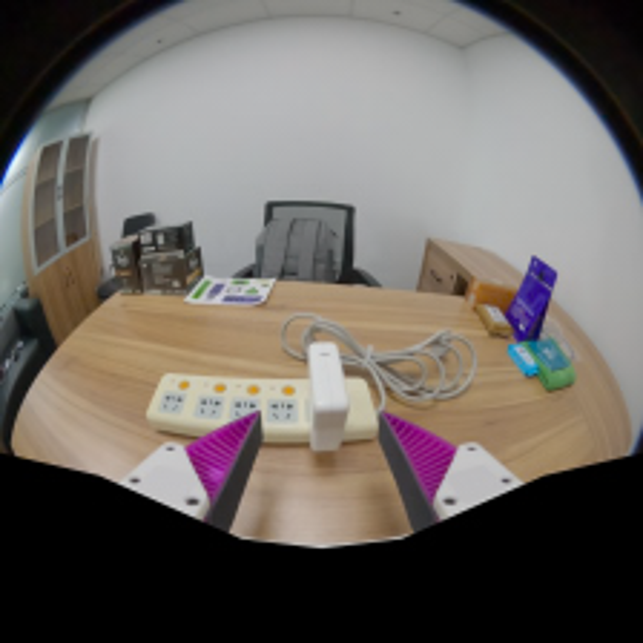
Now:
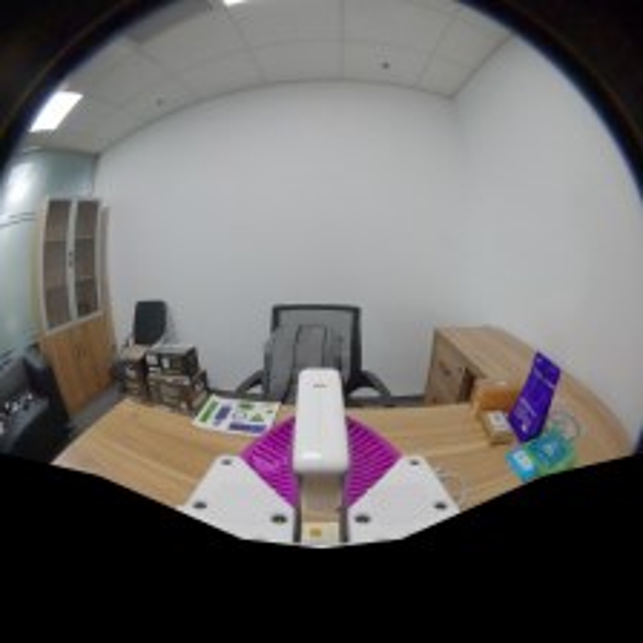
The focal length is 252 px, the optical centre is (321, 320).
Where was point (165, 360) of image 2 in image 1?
[159, 236]
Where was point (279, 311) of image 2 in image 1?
[273, 206]
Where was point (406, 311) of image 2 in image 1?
[399, 221]
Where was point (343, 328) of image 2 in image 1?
[337, 224]
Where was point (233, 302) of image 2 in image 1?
[224, 207]
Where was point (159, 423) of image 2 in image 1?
[149, 306]
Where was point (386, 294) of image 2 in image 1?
[380, 202]
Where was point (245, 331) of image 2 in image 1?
[235, 235]
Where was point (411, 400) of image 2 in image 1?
hidden
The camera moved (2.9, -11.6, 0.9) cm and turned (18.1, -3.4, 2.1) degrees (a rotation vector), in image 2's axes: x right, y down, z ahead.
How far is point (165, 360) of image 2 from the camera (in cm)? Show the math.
Match in image 1: (159, 236)
Lens distortion: too large to triangulate
Estimated depth ≈ 50.2 cm
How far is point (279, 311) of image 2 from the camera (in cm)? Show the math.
Match in image 1: (273, 206)
Lens distortion: too large to triangulate
Estimated depth ≈ 117.3 cm
